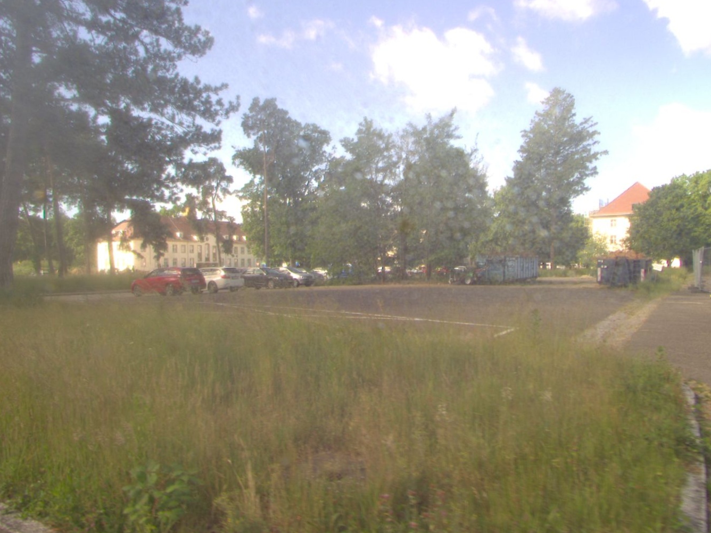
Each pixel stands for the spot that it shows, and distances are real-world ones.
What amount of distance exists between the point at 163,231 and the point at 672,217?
60907 mm

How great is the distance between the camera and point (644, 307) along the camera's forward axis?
59.2ft

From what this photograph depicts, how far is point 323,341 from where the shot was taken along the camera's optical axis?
670 cm

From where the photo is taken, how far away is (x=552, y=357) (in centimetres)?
561

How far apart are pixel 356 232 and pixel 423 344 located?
28125mm

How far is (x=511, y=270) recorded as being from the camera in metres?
31.7

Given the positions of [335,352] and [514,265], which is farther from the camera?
[514,265]

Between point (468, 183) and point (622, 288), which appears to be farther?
point (468, 183)

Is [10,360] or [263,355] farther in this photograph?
[263,355]

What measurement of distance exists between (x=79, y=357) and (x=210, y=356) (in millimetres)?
1257

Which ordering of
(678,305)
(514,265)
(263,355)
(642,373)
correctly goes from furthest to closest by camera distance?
(514,265) → (678,305) → (642,373) → (263,355)

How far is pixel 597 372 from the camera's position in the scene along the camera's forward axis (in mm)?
6114

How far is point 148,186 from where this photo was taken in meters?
21.4

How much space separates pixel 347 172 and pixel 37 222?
65.3m

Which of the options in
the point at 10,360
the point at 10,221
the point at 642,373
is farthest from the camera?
the point at 10,221

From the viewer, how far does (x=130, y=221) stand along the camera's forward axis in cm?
4545

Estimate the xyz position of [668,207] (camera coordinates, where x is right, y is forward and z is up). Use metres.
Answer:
(42.17, 69.88, 7.62)

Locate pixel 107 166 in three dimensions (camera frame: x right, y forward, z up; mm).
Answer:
(-10593, 22512, 4112)

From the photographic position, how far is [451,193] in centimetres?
3392

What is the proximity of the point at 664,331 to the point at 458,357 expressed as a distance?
8.26 metres

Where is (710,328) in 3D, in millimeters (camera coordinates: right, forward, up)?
(8026, 11665, -1349)

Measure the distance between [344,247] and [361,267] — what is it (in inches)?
71.1

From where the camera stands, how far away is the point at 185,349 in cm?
620
